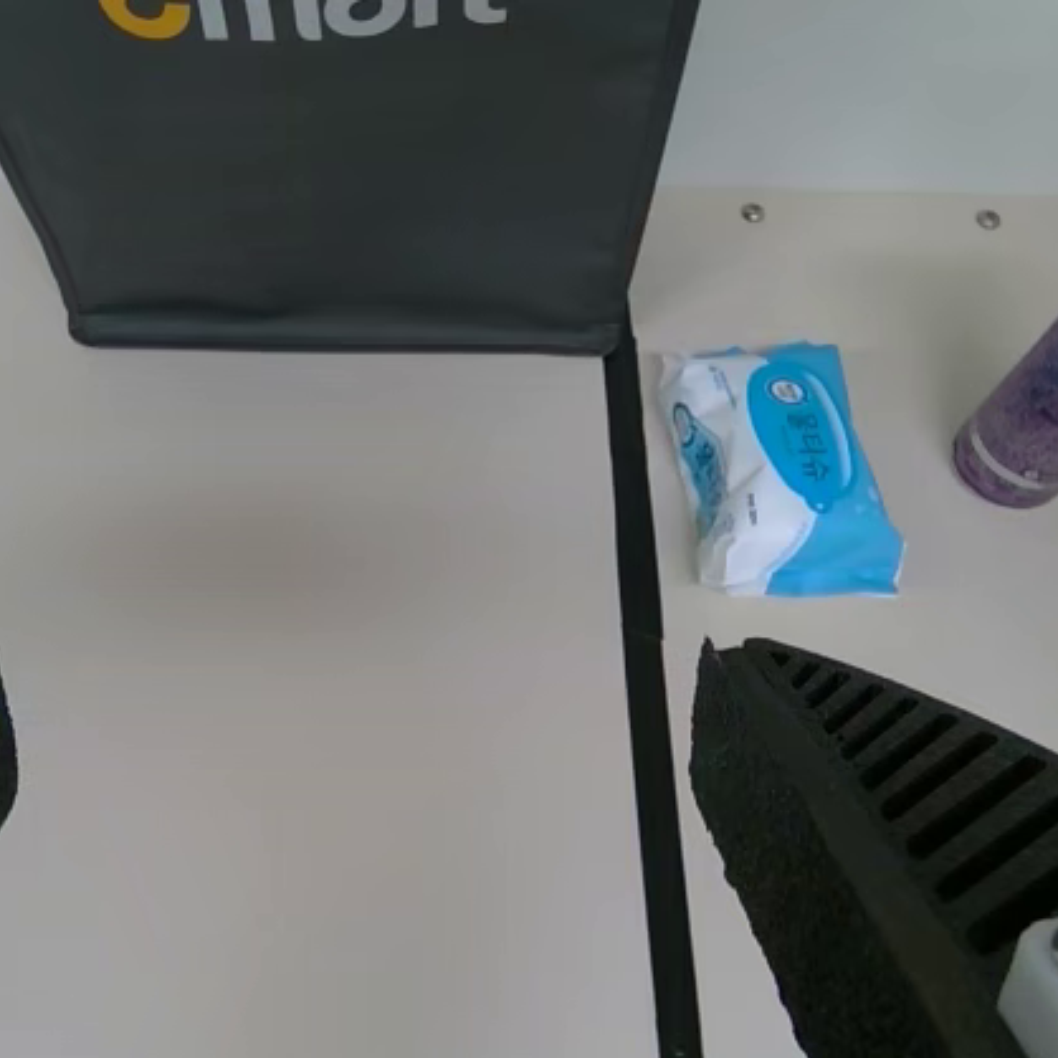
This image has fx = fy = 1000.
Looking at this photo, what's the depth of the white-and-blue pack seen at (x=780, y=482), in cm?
44.2 cm.
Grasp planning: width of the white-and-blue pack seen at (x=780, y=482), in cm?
8.1 cm.
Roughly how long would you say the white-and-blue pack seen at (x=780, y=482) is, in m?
0.119 m.
